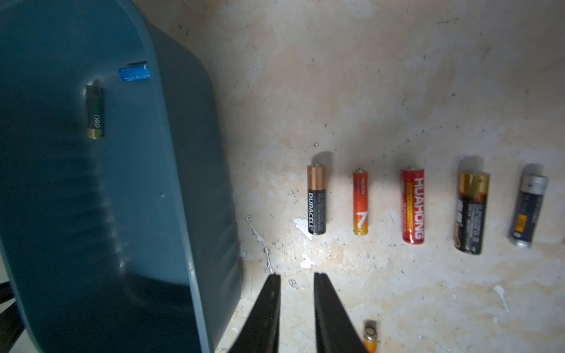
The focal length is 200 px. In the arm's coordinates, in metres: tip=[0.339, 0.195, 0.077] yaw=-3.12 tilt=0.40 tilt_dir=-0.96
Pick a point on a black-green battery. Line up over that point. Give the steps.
Black-green battery: at (95, 97)
Going straight down, the gripper lands at: (311, 237)
Offset right in the picture ~ -0.195 m
Offset up in the picture ~ 0.100 m
Picture right, in the arm's axes = (cos(yaw), sin(yaw)) = (cos(-3.12), sin(-3.12)) = (-1.000, -0.022)
Picture up, in the arm's axes = (-sin(yaw), cos(yaw)) = (0.022, -1.000)
Move = offset right * picture right + offset up * picture up = -0.195 * (-1.000, -0.022) + 0.100 * (0.022, -1.000) = (0.197, -0.096) m
Goal = tip + move = (0.339, 0.195) + (0.197, -0.096) = (0.536, 0.099) m
Distance to move = sqrt(0.197**2 + (-0.096)**2) = 0.219 m
Already lined up (within 0.02 m)? 0.219 >= 0.02, so no
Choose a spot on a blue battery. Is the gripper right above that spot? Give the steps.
Blue battery: at (136, 71)
Going straight down, the gripper lands at: (311, 237)
Offset right in the picture ~ -0.146 m
Offset up in the picture ~ 0.116 m
Picture right, in the arm's axes = (cos(yaw), sin(yaw)) = (cos(-3.12), sin(-3.12)) = (-1.000, -0.022)
Picture up, in the arm's axes = (-sin(yaw), cos(yaw)) = (0.022, -1.000)
Move = offset right * picture right + offset up * picture up = -0.146 * (-1.000, -0.022) + 0.116 * (0.022, -1.000) = (0.149, -0.113) m
Goal = tip + move = (0.339, 0.195) + (0.149, -0.113) = (0.488, 0.082) m
Distance to move = sqrt(0.149**2 + (-0.113)**2) = 0.187 m
Lined up (within 0.02 m)? 0.187 >= 0.02, so no
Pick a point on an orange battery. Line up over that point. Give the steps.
Orange battery: at (360, 174)
Going straight down, the gripper lands at: (311, 237)
Offset right in the picture ~ 0.031 m
Offset up in the picture ~ 0.044 m
Picture right, in the arm's axes = (cos(yaw), sin(yaw)) = (cos(-3.12), sin(-3.12)) = (-1.000, -0.022)
Picture up, in the arm's axes = (-sin(yaw), cos(yaw)) = (0.022, -1.000)
Move = offset right * picture right + offset up * picture up = 0.031 * (-1.000, -0.022) + 0.044 * (0.022, -1.000) = (-0.030, -0.045) m
Goal = tip + move = (0.339, 0.195) + (-0.030, -0.045) = (0.309, 0.150) m
Distance to move = sqrt((-0.030)**2 + (-0.045)**2) = 0.054 m
Already lined up (within 0.02 m)? 0.054 >= 0.02, so no
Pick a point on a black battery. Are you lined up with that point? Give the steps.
Black battery: at (473, 180)
Going straight down, the gripper lands at: (311, 237)
Offset right in the picture ~ 0.097 m
Offset up in the picture ~ 0.044 m
Picture right, in the arm's axes = (cos(yaw), sin(yaw)) = (cos(-3.12), sin(-3.12)) = (-1.000, -0.022)
Picture up, in the arm's axes = (-sin(yaw), cos(yaw)) = (0.022, -1.000)
Move = offset right * picture right + offset up * picture up = 0.097 * (-1.000, -0.022) + 0.044 * (0.022, -1.000) = (-0.096, -0.046) m
Goal = tip + move = (0.339, 0.195) + (-0.096, -0.046) = (0.243, 0.149) m
Distance to move = sqrt((-0.096)**2 + (-0.046)**2) = 0.106 m
Lined up (within 0.02 m)? 0.106 >= 0.02, so no
